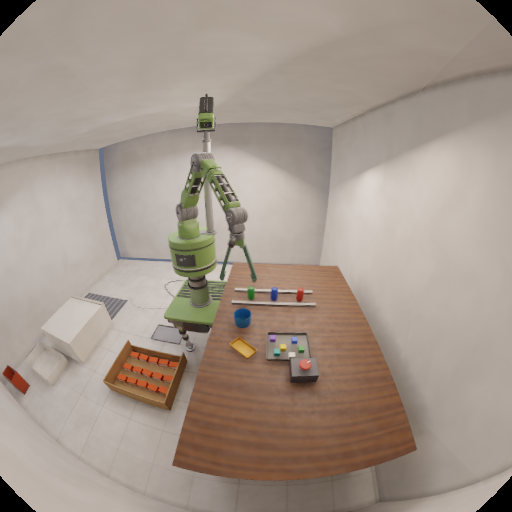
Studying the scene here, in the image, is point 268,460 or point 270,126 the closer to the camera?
point 268,460

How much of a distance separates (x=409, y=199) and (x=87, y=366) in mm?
2983

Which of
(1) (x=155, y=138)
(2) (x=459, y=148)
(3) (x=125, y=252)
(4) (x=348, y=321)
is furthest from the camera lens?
(3) (x=125, y=252)

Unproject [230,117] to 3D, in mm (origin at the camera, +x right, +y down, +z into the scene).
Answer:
(-288, -1566, 1921)

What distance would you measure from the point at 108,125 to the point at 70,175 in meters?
1.35

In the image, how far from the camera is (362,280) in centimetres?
155.9

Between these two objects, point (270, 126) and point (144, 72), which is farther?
point (270, 126)

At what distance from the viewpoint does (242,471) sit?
41.0 centimetres

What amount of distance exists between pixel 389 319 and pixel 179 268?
4.794ft

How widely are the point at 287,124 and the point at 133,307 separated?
3.21m

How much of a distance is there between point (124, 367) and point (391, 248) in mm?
2364

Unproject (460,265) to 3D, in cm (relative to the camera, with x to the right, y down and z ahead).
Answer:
(85.7, 4.0, 54.3)

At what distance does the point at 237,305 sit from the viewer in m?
1.26

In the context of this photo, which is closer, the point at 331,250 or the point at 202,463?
the point at 202,463

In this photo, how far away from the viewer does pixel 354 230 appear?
175.9 centimetres

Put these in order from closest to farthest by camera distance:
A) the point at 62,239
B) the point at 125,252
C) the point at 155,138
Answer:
1. the point at 62,239
2. the point at 155,138
3. the point at 125,252

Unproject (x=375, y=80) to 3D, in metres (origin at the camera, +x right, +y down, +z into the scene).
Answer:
(0.640, -0.940, 0.662)

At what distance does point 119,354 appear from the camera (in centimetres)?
141.8

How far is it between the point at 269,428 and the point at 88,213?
3544mm

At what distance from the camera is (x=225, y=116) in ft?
6.11

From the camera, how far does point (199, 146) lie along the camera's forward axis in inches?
102.33

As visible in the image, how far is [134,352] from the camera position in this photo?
1568 millimetres

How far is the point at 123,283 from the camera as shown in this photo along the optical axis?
8.866ft
